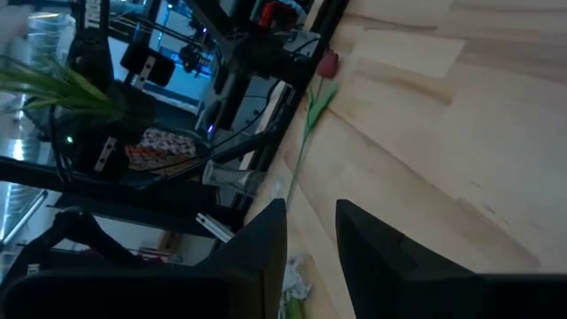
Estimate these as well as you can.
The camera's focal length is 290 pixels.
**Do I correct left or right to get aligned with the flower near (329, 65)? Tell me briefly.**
Confirmed: right.

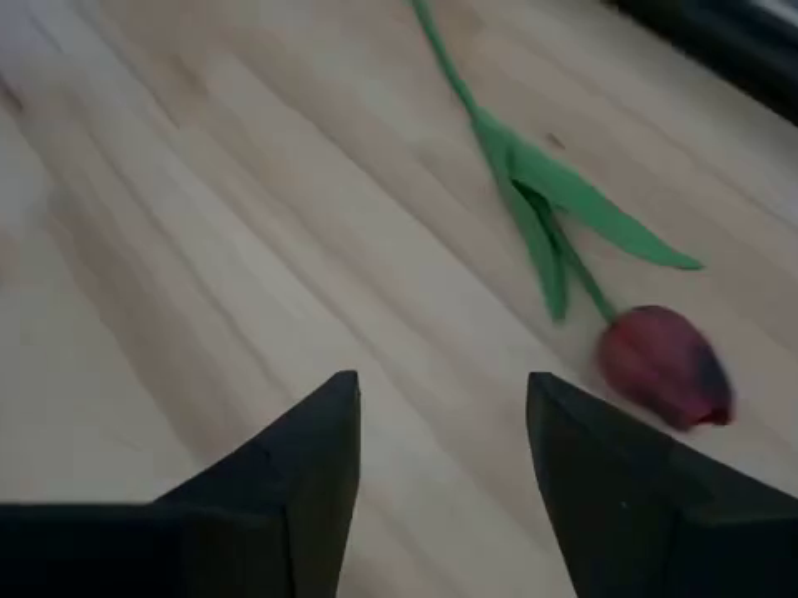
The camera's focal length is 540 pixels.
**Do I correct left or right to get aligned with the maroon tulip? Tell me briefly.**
Confirmed: right.

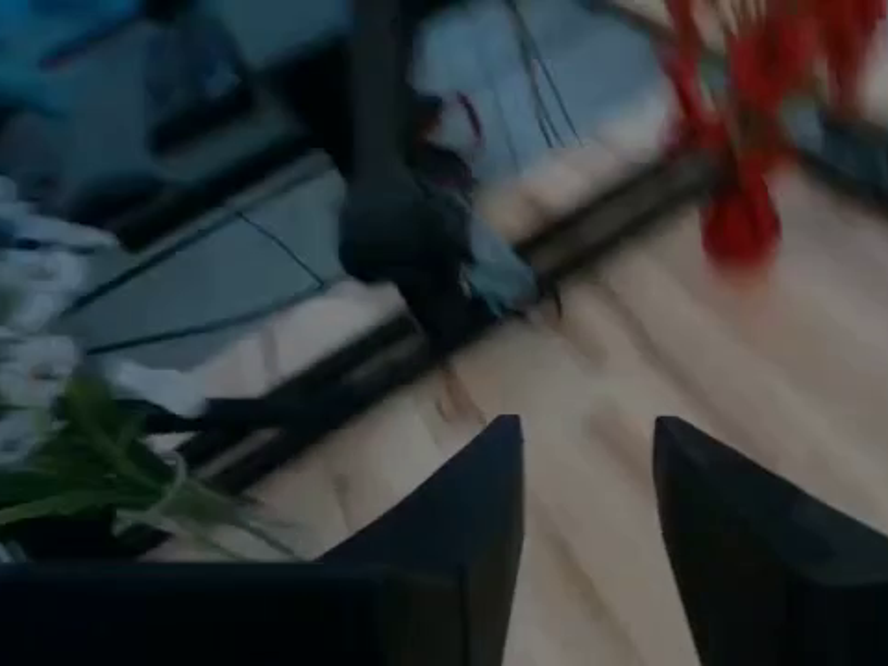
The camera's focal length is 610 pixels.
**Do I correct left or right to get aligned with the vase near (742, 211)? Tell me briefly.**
Confirmed: right.

